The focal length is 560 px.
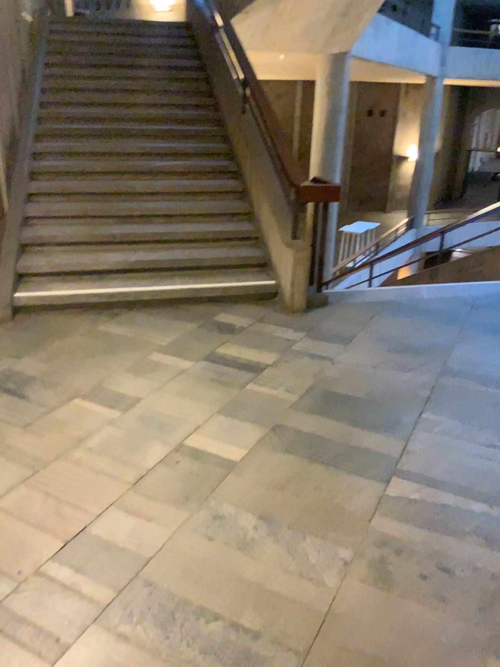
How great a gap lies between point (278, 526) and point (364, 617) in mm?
460

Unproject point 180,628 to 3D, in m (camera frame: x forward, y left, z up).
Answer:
(1.64, 0.20, -0.89)

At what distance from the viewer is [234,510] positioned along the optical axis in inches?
83.5

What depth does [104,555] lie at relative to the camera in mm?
1890

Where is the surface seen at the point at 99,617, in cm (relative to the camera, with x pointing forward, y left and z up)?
(166, 45, -87)

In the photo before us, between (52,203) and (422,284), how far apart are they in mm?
3233

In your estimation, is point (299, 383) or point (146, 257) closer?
point (299, 383)

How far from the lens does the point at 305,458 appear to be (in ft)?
8.05

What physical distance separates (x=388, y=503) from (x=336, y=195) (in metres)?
2.45

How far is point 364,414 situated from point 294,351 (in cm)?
82

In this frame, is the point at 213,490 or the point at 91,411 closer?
the point at 213,490

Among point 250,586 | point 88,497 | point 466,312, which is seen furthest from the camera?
point 466,312

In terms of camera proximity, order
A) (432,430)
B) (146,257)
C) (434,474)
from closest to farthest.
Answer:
(434,474), (432,430), (146,257)

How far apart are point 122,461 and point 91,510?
1.06 ft

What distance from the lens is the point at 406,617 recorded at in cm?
168

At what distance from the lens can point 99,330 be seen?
3.72m

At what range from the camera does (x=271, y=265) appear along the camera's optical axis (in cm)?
444

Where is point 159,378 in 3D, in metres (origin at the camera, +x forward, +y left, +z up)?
(3.13, 0.51, -0.29)

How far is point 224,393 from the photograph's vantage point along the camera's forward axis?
2996 millimetres

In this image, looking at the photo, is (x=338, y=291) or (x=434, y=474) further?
(x=338, y=291)

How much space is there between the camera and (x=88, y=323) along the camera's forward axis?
384 centimetres

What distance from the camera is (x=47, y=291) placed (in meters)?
4.05

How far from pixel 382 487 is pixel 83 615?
1.22 meters
